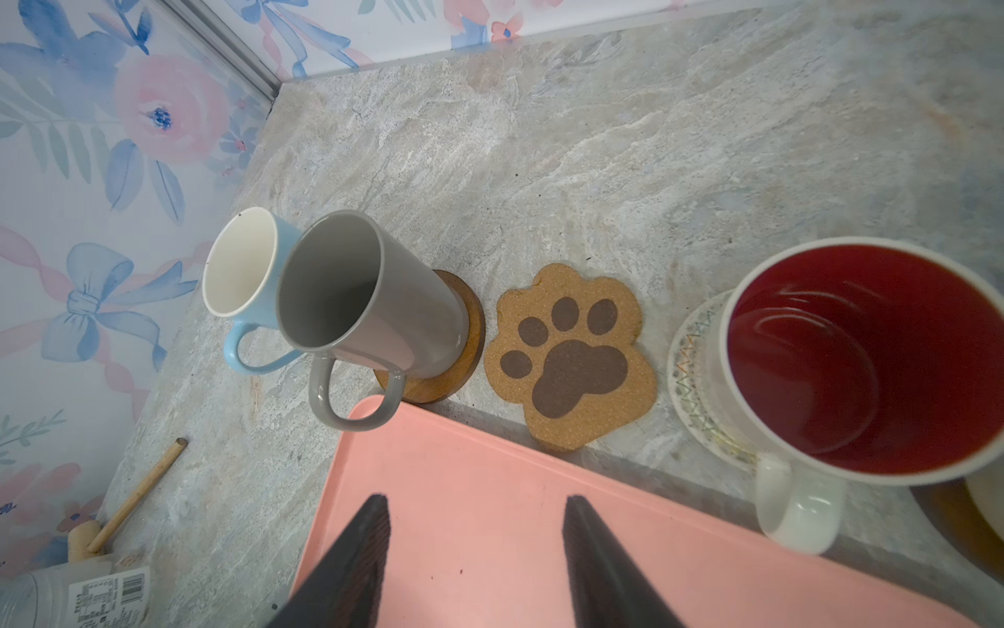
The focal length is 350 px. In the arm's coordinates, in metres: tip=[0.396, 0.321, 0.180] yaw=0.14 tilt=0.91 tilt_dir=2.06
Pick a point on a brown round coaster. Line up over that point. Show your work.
Brown round coaster: pixel (423, 391)
Spot straight below the gripper: (569, 480)
Error right in the picture ≈ -0.107 m
Error up in the picture ≈ 0.062 m
Picture right, in the arm's axes = (cos(yaw), sin(yaw)) = (cos(0.14), sin(0.14)) = (0.990, 0.140)
Picture up, in the arm's axes = (-sin(yaw), cos(yaw)) = (-0.140, 0.990)
Move = error right × picture right + error up × picture up = -0.107 × (0.990, 0.140) + 0.062 × (-0.140, 0.990) = (-0.115, 0.046) m
Goal = tip + move = (0.396, 0.321) + (-0.115, 0.046) = (0.281, 0.367) m
Distance to move = √((-0.115)² + 0.046²) = 0.124 m
Lined up to begin with (within 0.02 m)? 0.124 ≥ 0.02, so no
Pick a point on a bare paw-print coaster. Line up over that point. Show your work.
Bare paw-print coaster: pixel (566, 365)
Spot straight below the gripper: (569, 480)
Error right in the picture ≈ 0.006 m
Error up in the picture ≈ 0.070 m
Picture right, in the arm's axes = (cos(yaw), sin(yaw)) = (cos(0.14), sin(0.14)) = (0.990, 0.140)
Picture up, in the arm's axes = (-sin(yaw), cos(yaw)) = (-0.140, 0.990)
Move = error right × picture right + error up × picture up = 0.006 × (0.990, 0.140) + 0.070 × (-0.140, 0.990) = (-0.004, 0.070) m
Goal = tip + move = (0.396, 0.321) + (-0.004, 0.070) = (0.392, 0.391) m
Distance to move = √((-0.004)² + 0.070²) = 0.070 m
Lined up to begin with (within 0.02 m)? 0.070 ≥ 0.02, so no
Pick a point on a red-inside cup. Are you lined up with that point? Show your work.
Red-inside cup: pixel (866, 328)
Spot straight below the gripper: (569, 480)
Error right in the picture ≈ 0.155 m
Error up in the picture ≈ 0.067 m
Picture right, in the arm's axes = (cos(yaw), sin(yaw)) = (cos(0.14), sin(0.14)) = (0.990, 0.140)
Picture up, in the arm's axes = (-sin(yaw), cos(yaw)) = (-0.140, 0.990)
Move = error right × picture right + error up × picture up = 0.155 × (0.990, 0.140) + 0.067 × (-0.140, 0.990) = (0.144, 0.088) m
Goal = tip + move = (0.396, 0.321) + (0.144, 0.088) = (0.540, 0.409) m
Distance to move = √(0.144² + 0.088²) = 0.169 m
Lined up (within 0.02 m)? 0.169 ≥ 0.02, so no
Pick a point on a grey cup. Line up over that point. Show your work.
Grey cup: pixel (378, 312)
Spot straight below the gripper: (569, 480)
Error right in the picture ≈ -0.070 m
Error up in the picture ≈ 0.081 m
Picture right, in the arm's axes = (cos(yaw), sin(yaw)) = (cos(0.14), sin(0.14)) = (0.990, 0.140)
Picture up, in the arm's axes = (-sin(yaw), cos(yaw)) = (-0.140, 0.990)
Move = error right × picture right + error up × picture up = -0.070 × (0.990, 0.140) + 0.081 × (-0.140, 0.990) = (-0.081, 0.070) m
Goal = tip + move = (0.396, 0.321) + (-0.081, 0.070) = (0.315, 0.391) m
Distance to move = √((-0.081)² + 0.070²) = 0.107 m
Lined up to begin with (within 0.02 m)? 0.107 ≥ 0.02, so no
